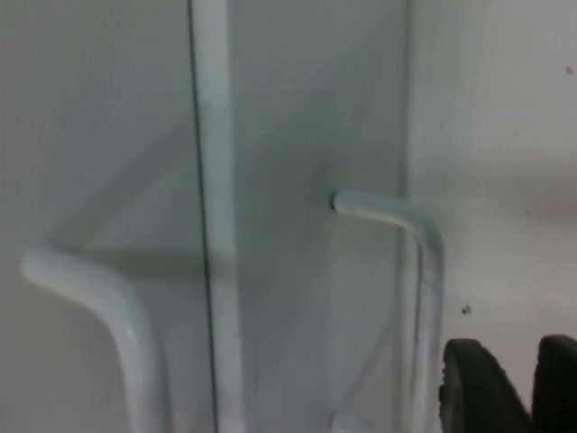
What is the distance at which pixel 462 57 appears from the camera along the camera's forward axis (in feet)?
0.565

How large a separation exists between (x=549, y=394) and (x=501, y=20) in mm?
106

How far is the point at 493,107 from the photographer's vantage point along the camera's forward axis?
6.66 inches

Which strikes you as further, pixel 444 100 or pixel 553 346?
pixel 444 100

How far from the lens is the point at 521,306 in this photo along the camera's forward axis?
0.177 meters

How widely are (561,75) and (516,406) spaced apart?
105 millimetres

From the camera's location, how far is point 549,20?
15.5cm

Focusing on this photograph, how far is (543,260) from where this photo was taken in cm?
17.0

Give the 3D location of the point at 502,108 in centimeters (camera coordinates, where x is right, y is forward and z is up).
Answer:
(6.3, 16.7, 3.5)

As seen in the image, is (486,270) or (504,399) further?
(486,270)

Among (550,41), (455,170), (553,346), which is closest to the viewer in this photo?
(553,346)

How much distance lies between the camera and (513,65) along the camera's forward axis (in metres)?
0.162

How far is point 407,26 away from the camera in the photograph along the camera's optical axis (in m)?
0.181

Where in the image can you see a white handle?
(425, 270)

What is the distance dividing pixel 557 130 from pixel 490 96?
0.022m

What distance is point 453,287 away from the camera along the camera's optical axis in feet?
0.624

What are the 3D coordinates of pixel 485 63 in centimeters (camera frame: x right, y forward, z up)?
(5.8, 16.8, 4.9)
